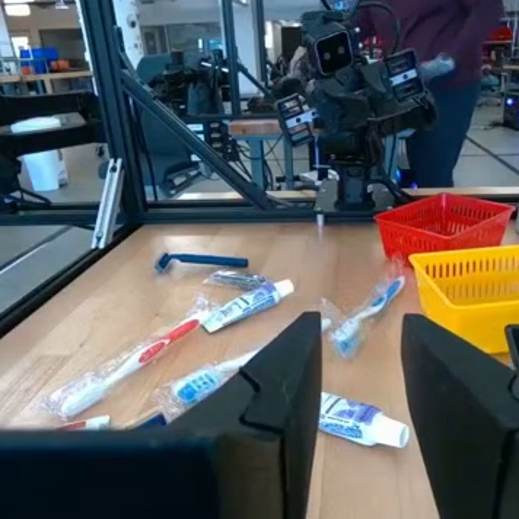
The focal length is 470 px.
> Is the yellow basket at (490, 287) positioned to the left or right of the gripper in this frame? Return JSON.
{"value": "right"}
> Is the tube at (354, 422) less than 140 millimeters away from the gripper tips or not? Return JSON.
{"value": false}
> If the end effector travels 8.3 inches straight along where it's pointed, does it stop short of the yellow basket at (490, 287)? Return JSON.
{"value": true}
